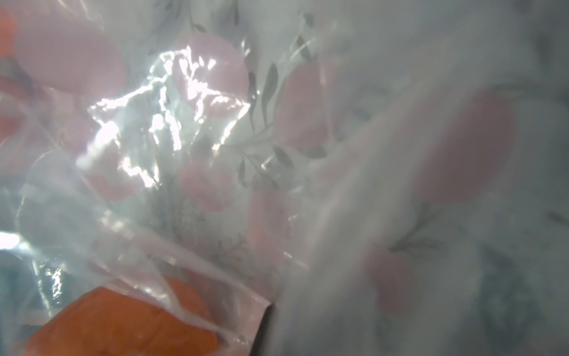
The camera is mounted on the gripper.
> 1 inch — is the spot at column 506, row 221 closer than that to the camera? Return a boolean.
false
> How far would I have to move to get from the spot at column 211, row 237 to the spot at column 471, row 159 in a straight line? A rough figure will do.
4 inches
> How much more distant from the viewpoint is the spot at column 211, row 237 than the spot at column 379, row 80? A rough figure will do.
2 inches
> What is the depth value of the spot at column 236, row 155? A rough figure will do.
4 inches
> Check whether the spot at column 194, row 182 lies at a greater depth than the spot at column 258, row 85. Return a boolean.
true
